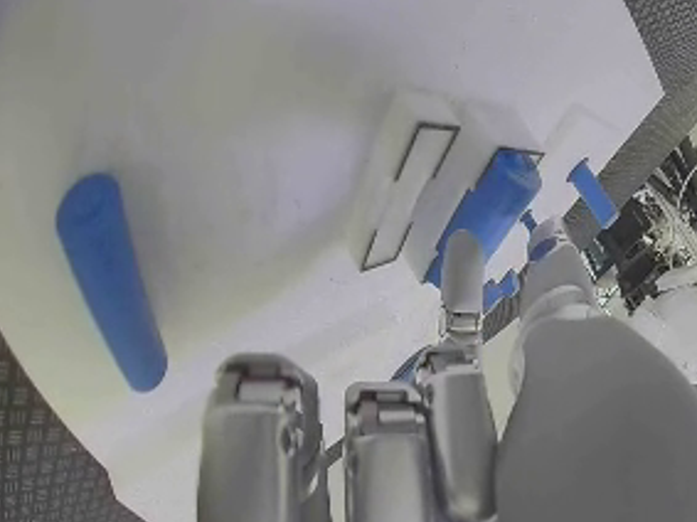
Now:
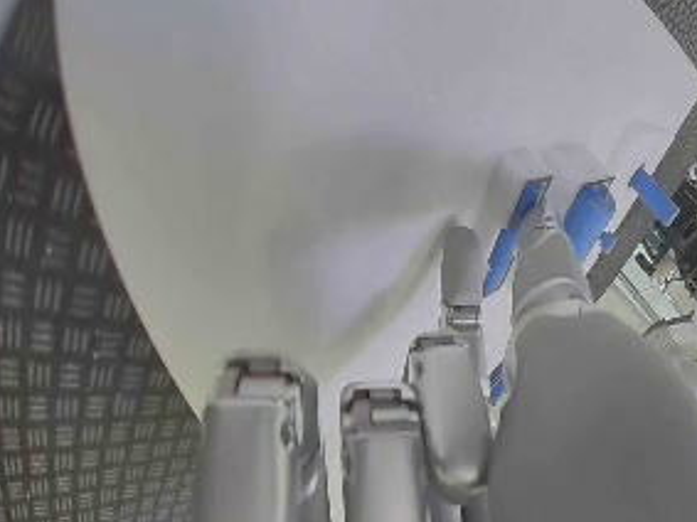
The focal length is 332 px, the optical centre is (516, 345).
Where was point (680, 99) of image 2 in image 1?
[636, 102]
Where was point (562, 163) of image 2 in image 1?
[481, 120]
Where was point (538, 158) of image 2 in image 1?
[448, 106]
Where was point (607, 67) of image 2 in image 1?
[549, 23]
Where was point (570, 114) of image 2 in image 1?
[497, 66]
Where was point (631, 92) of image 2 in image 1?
[578, 67]
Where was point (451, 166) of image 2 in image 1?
[330, 88]
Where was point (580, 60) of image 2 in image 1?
out of view
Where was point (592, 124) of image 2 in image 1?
[526, 88]
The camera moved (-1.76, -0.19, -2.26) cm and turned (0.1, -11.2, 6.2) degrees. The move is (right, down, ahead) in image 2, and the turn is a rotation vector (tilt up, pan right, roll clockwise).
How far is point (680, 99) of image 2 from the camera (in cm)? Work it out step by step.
Same point in image 1: (636, 102)
Lens distortion: too large to triangulate
Depth by eye ≈ 22.1 cm
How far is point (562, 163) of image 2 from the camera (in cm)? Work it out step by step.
Same point in image 1: (481, 120)
Lens distortion: too large to triangulate
Depth by eye ≈ 13.1 cm
